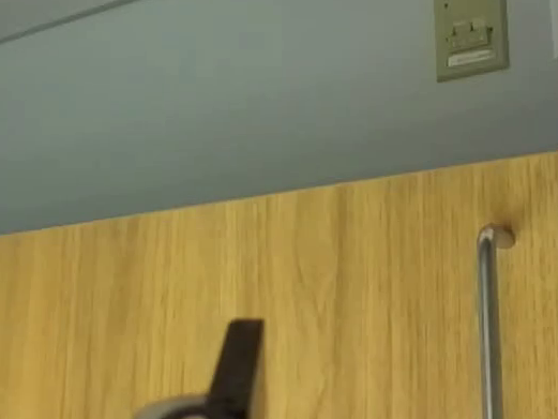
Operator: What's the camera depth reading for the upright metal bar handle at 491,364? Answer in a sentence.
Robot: Measured from the camera, the upright metal bar handle at 491,364 is 31.3 cm away.
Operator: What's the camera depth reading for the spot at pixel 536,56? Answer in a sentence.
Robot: Measured from the camera, the spot at pixel 536,56 is 71.9 cm away.
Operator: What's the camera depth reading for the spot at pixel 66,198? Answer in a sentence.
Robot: Measured from the camera, the spot at pixel 66,198 is 102.9 cm away.
